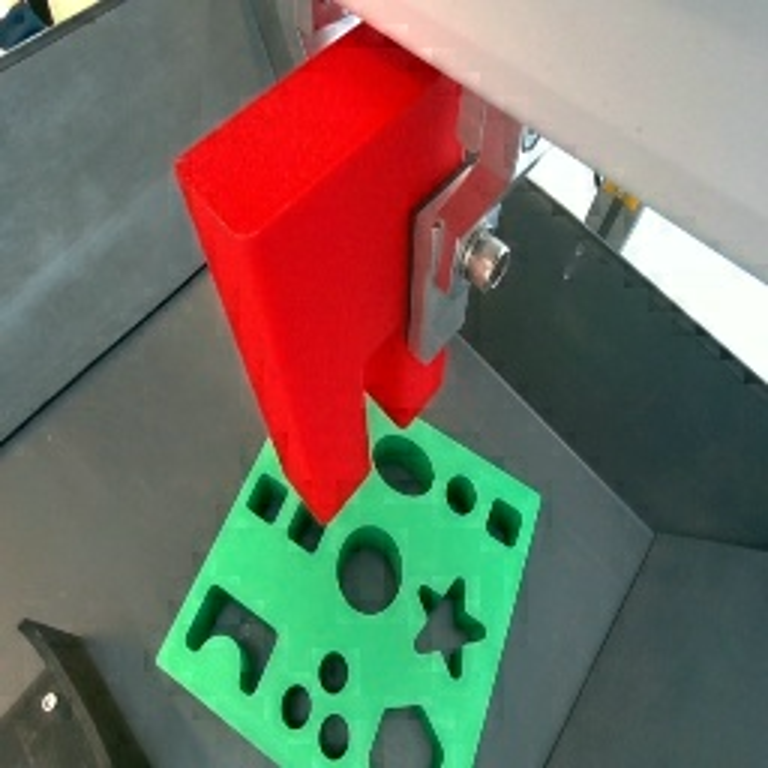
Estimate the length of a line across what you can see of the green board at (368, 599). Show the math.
Actual size ≈ 24.0 cm
Edges: (207, 556), (506, 636)
Size in pixels = √((506 - 207)² + (636 - 556)²) = 310 px
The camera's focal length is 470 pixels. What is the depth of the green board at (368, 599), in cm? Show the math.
Distance = focal length · actual size / size in pixels = 470 · 24.0 / 310 = 36.4 cm
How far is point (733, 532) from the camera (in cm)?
39.4
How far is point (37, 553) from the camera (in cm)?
41.4
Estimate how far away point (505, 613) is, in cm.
36.8
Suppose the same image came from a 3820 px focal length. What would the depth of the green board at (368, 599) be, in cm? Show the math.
Distance = focal length · actual size / size in pixels = 3820 · 24.0 / 310 = 295.7 cm
